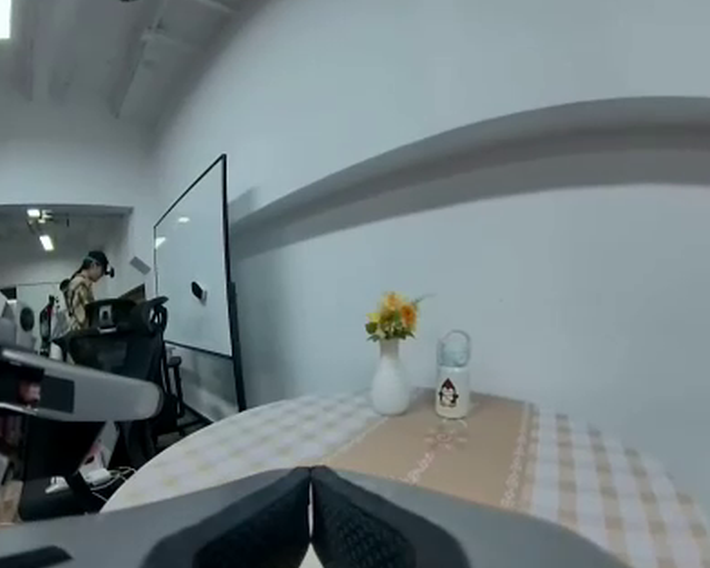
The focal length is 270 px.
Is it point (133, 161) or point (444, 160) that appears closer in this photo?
point (444, 160)

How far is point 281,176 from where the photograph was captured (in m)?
1.234

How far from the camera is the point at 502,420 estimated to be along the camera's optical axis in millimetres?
558

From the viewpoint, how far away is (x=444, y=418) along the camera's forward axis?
1.976 feet

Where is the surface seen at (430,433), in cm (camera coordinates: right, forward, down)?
(17.1, 53.0, 31.5)

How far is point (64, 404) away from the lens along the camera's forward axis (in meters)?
0.082

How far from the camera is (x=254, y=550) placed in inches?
2.04

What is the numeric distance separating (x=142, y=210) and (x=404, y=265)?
324.4 centimetres

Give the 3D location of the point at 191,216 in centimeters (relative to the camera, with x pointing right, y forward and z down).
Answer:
(-91.7, 139.7, -42.0)

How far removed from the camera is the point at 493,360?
2.503 feet

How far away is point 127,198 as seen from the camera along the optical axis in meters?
2.556

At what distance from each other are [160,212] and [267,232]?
1.772 metres

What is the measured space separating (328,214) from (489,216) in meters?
0.637

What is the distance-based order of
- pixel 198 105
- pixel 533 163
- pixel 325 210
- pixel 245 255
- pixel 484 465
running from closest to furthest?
pixel 484 465 → pixel 533 163 → pixel 325 210 → pixel 245 255 → pixel 198 105

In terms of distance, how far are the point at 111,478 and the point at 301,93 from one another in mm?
1808

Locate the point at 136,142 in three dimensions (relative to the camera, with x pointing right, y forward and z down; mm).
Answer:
(-2631, 2688, -1935)

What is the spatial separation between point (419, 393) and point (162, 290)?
1.900 meters

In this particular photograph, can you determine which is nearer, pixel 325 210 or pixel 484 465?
pixel 484 465

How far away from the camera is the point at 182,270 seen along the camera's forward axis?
57.80 inches

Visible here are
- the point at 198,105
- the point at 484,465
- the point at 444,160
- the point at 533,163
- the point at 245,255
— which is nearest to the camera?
the point at 484,465

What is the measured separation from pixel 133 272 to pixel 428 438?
3559 mm

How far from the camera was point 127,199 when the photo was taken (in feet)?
8.373

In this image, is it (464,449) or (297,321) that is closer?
(464,449)
